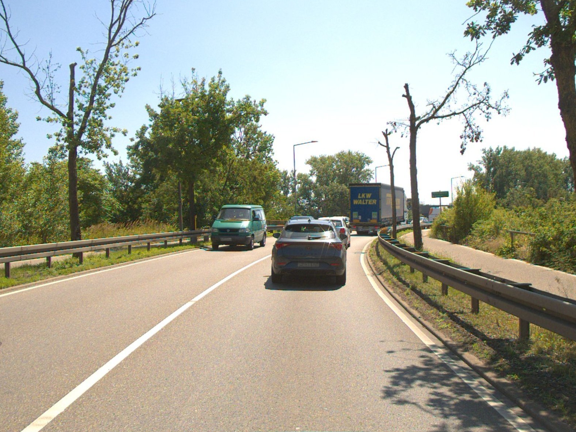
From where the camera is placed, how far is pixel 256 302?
1059cm

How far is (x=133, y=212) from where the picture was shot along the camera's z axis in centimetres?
4991

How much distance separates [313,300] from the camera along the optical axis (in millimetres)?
11023

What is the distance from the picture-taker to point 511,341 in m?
6.67

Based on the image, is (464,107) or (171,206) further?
(171,206)

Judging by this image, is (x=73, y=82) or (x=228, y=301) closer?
(x=228, y=301)

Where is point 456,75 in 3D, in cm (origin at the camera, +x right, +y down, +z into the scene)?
(488, -387, 1718)

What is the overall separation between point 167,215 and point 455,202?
21959 mm

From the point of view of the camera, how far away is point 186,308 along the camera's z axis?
9.86m

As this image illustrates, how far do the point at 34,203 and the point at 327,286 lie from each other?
1734 cm

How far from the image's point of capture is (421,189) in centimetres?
1807

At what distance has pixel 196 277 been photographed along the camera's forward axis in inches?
588

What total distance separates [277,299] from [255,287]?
2.03 metres

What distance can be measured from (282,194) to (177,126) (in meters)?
32.4

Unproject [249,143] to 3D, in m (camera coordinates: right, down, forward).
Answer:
(-3.23, -5.75, 49.34)

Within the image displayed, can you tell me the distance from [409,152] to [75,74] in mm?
10884

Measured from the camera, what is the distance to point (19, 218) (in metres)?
24.5

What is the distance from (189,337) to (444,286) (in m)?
5.49

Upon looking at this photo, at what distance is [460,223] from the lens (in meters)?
27.9

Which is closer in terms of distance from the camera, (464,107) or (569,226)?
(569,226)

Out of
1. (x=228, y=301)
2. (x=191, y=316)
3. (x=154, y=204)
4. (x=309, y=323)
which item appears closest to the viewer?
(x=309, y=323)

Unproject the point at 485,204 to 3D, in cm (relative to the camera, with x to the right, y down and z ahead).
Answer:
(899, -49, 2697)

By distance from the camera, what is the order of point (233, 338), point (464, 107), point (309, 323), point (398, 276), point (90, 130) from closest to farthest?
point (233, 338)
point (309, 323)
point (398, 276)
point (464, 107)
point (90, 130)
